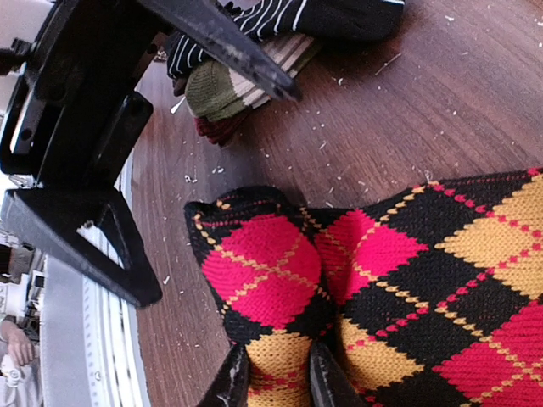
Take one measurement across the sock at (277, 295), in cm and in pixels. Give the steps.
Actual size: about 3.6 cm
Edges: (220, 313), (325, 282)
Apparent size = sqrt((325 - 220)^2 + (313 - 282)^2) = 109 px
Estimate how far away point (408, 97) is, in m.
0.113
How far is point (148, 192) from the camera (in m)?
0.241
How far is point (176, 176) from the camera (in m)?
0.216
